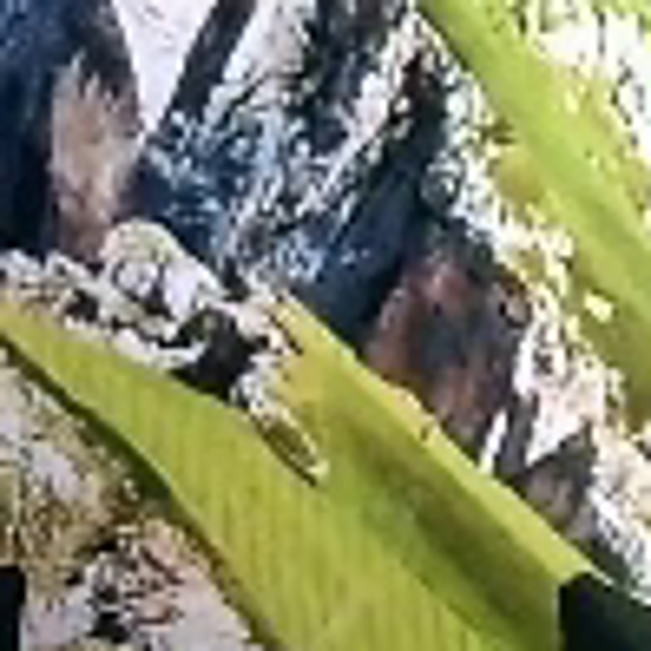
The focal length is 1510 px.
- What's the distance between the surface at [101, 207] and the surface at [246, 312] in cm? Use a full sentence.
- Measured point to point, the surface at [101, 207] and the surface at [246, 312] are 4.8 centimetres apart.
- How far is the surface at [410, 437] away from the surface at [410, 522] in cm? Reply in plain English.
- Straight-line distance, the surface at [410, 437] to the surface at [410, 522]: 2.2 centimetres.
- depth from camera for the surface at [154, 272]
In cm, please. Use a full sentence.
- The camera is separated from the surface at [154, 272] by 39.7 centimetres.
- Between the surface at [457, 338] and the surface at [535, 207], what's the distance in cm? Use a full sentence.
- The estimated distance from the surface at [535, 207] to the surface at [457, 338] is 3.8 centimetres.
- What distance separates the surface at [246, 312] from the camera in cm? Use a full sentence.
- The depth of the surface at [246, 312] is 39.2 centimetres.
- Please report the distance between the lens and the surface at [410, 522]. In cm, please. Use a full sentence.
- Along the camera's viewing axis, the surface at [410, 522] is 38.9 centimetres out.
